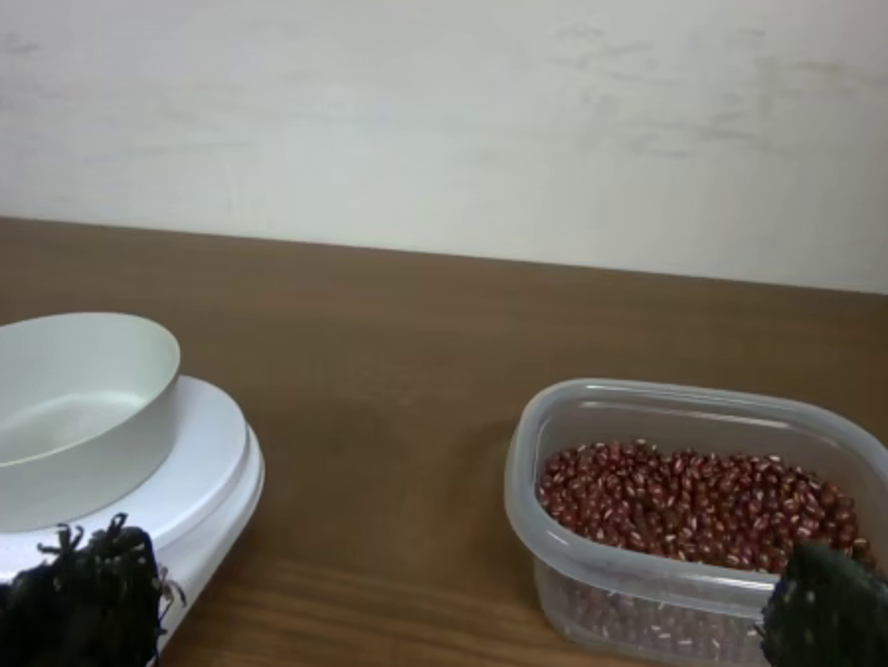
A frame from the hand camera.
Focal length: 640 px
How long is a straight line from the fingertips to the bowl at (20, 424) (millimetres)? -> 318 mm
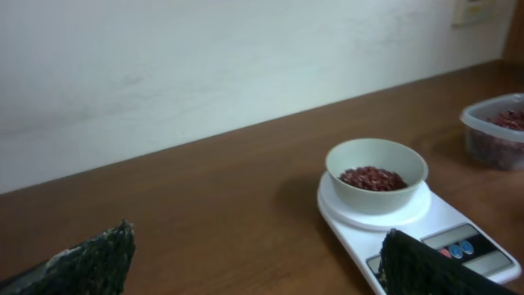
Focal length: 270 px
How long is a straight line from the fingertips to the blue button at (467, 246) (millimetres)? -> 316 mm
